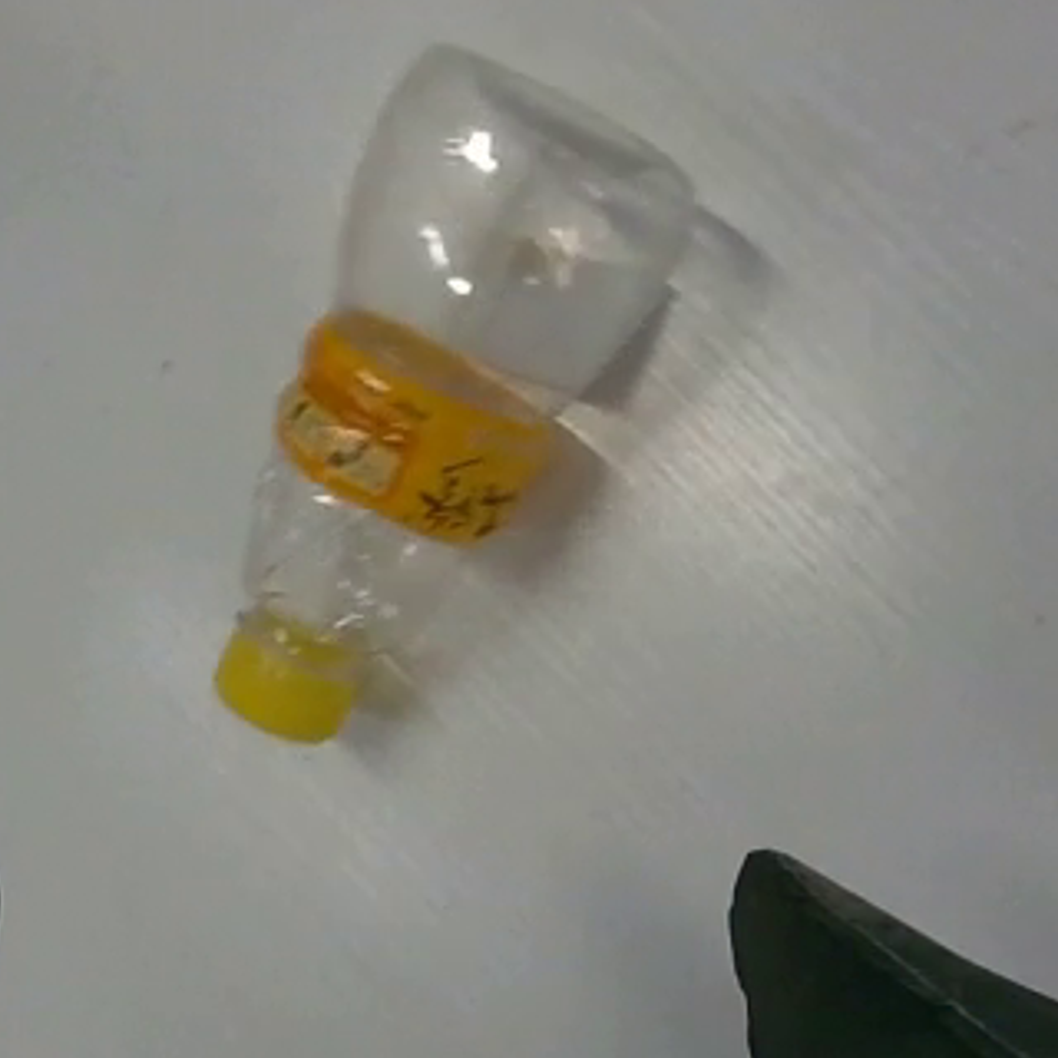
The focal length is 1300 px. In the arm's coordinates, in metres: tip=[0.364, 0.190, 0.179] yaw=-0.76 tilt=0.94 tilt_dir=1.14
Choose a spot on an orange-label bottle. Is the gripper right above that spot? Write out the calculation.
Orange-label bottle: at (438, 424)
Where the gripper would land: (658, 798)
Offset right in the image: about -0.033 m
Offset up in the image: about 0.076 m
Image right, in the arm's axes = (cos(yaw), sin(yaw)) = (cos(-0.76), sin(-0.76)) = (0.725, -0.689)
Image up, in the arm's axes = (-sin(yaw), cos(yaw)) = (0.689, 0.725)
Move = offset right * image right + offset up * image up = -0.033 * (0.725, -0.689) + 0.076 * (0.689, 0.725) = (0.028, 0.078) m
Goal = tip + move = (0.364, 0.190) + (0.028, 0.078) = (0.392, 0.268) m
Length of the move = sqrt(0.028^2 + 0.078^2) = 0.083 m
Lined up (within 0.02 m)? 0.083 >= 0.02, so no
